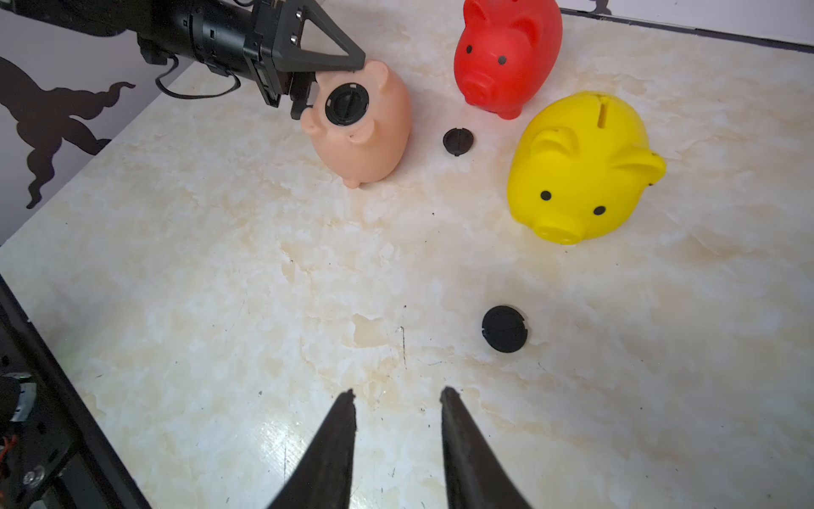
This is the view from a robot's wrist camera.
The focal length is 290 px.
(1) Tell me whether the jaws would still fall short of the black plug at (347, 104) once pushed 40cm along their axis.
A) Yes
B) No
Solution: B
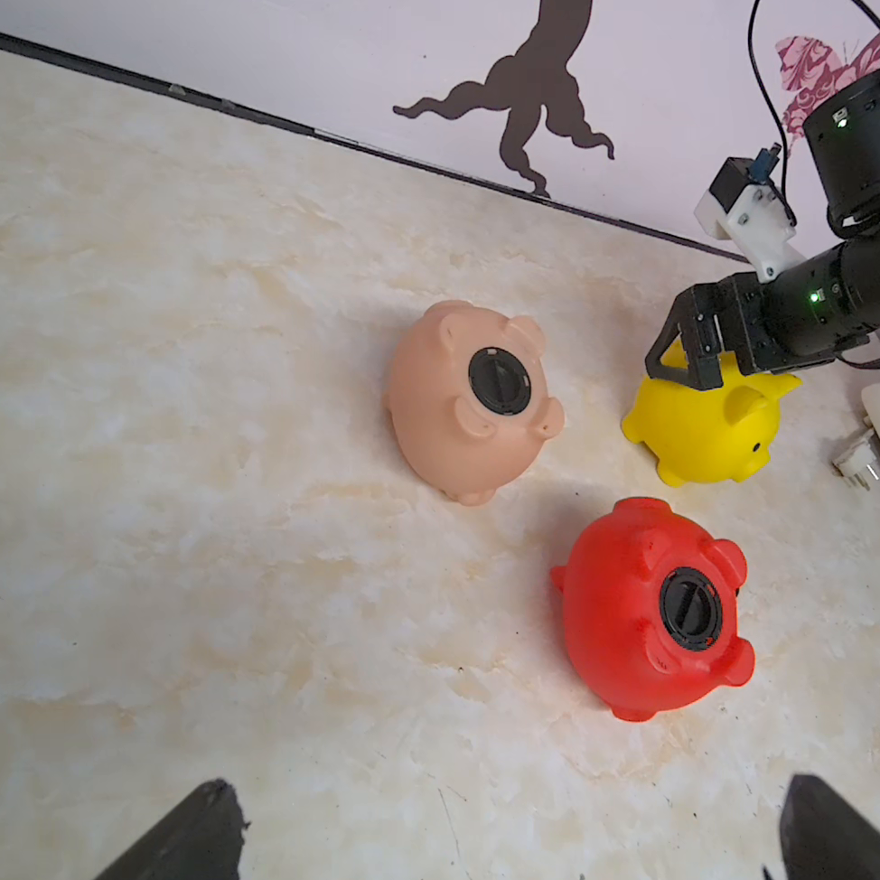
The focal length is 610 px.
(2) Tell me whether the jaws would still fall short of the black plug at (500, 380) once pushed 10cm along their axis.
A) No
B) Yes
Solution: B
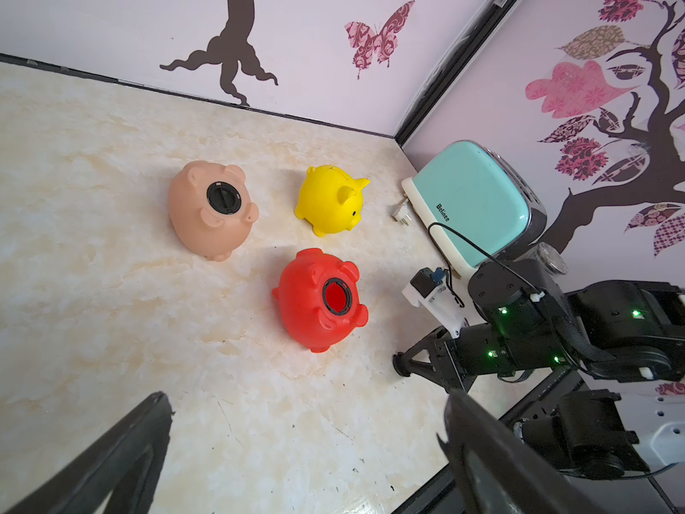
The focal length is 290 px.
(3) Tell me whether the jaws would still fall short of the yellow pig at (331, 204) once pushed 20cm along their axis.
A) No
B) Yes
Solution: B
